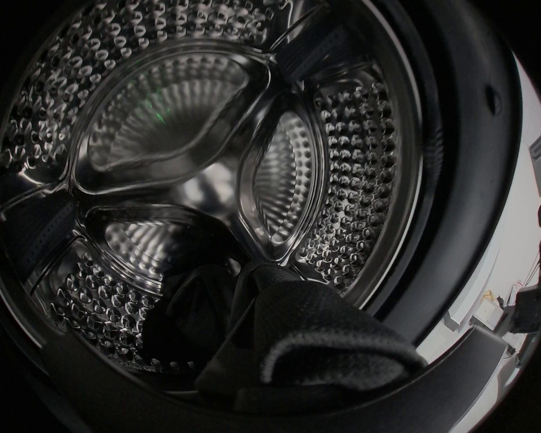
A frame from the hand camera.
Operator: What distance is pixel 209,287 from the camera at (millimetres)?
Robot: Around 169 mm.
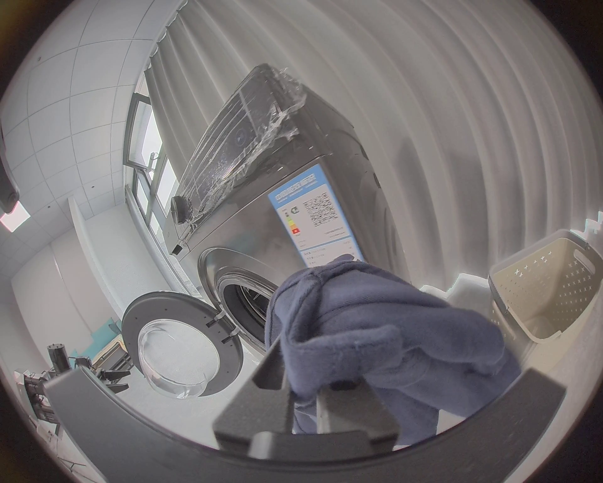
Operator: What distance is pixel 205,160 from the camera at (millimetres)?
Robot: Around 191 mm.
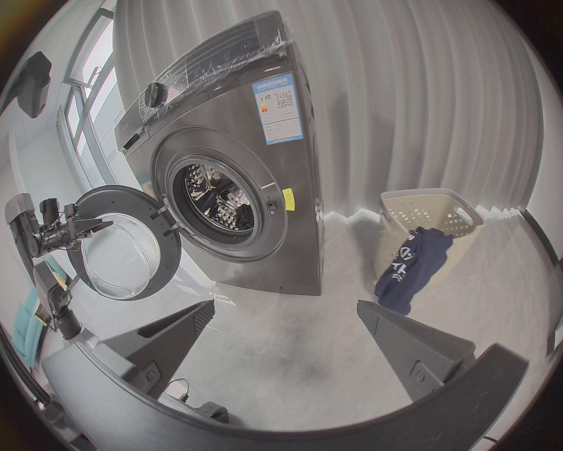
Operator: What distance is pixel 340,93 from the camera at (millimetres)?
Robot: Around 531 mm.
